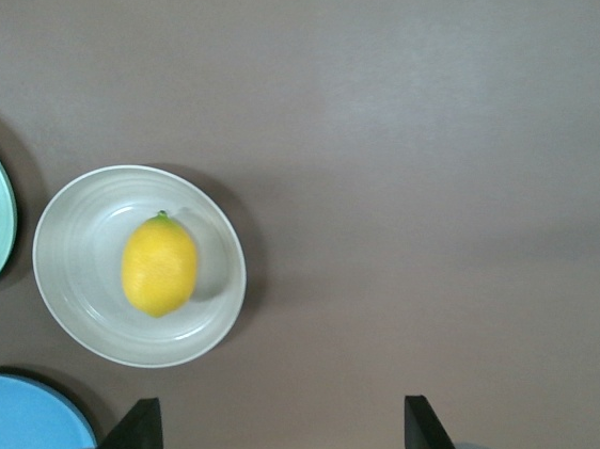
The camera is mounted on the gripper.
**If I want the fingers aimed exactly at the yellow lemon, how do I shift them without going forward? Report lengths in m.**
Shift it 0.113 meters to the left and 0.027 meters up.

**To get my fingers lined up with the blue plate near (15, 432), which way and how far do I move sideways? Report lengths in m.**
Just about 0.311 meters to the left.

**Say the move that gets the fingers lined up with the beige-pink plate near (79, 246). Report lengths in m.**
0.210 meters to the left and 0.038 meters up.

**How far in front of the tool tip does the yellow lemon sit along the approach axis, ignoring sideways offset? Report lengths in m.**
Still 0.184 meters.

